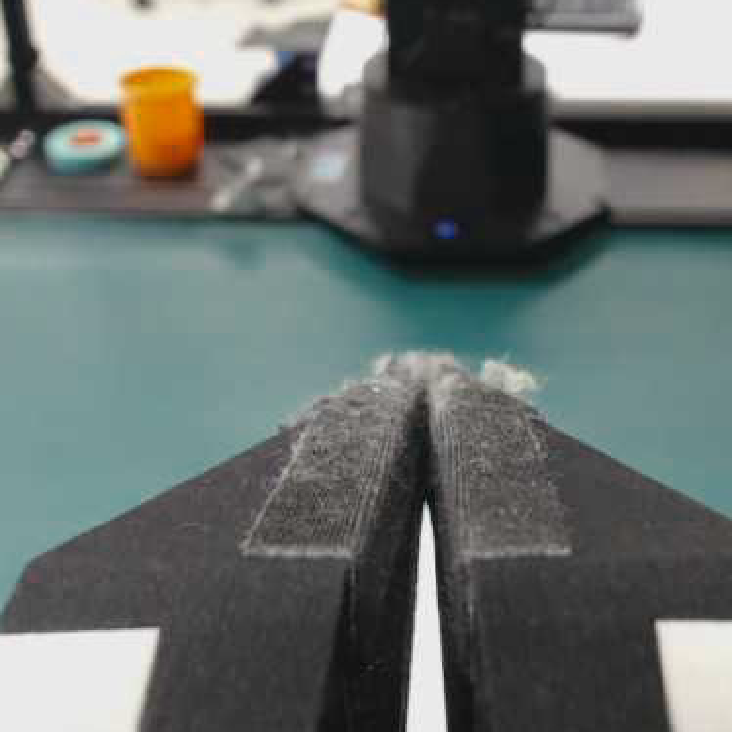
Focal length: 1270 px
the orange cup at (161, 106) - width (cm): 5.8
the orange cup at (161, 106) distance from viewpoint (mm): 940
